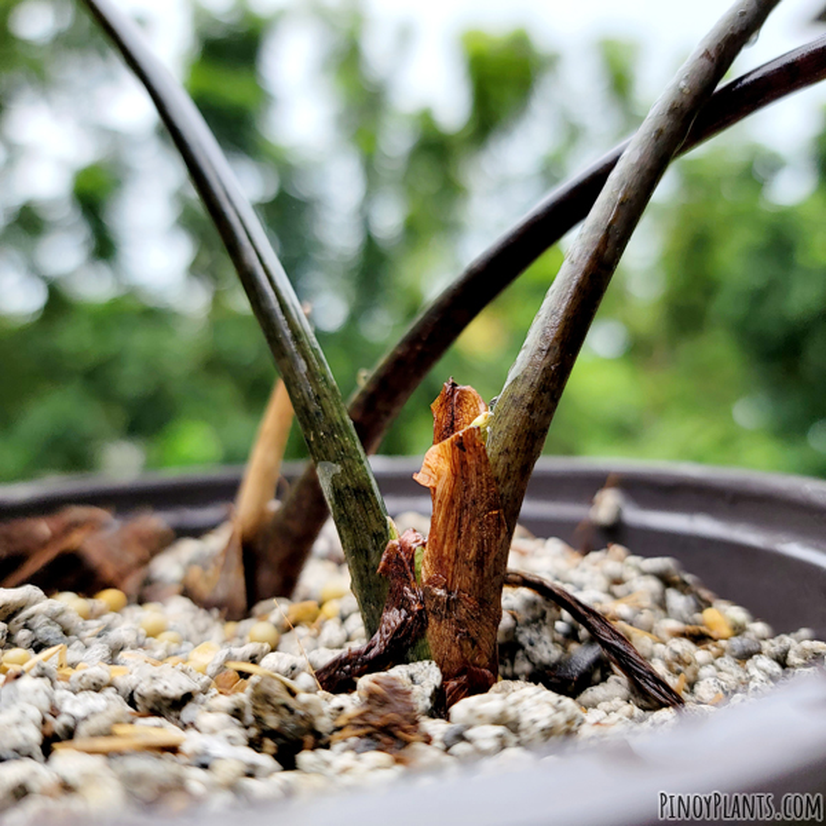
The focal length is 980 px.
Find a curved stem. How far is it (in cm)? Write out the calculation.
Location: (489, 284)
Opposite edges: (258, 589), (823, 36)
Span in the image = √((823 - 258)² + (589 - 36)²) = 791 px
Real span ≈ 13.4 cm
Distance = focal length × real span / span in the image = 980 × 13.4 / 791 = 16.6 cm
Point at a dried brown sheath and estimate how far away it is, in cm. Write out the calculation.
Location: (461, 548)
Opposite edges: (450, 380), (467, 694)
Span in the image = √((467 - 450)² + (694 - 380)²) = 314 px
Real span ≈ 4.4 cm
Distance = focal length × real span / span in the image = 980 × 4.4 / 314 = 13.7 cm
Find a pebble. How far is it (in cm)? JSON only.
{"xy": [164, 690], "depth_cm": 13.2}
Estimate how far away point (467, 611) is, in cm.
13.8
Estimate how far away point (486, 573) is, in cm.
13.8
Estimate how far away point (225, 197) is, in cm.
16.5
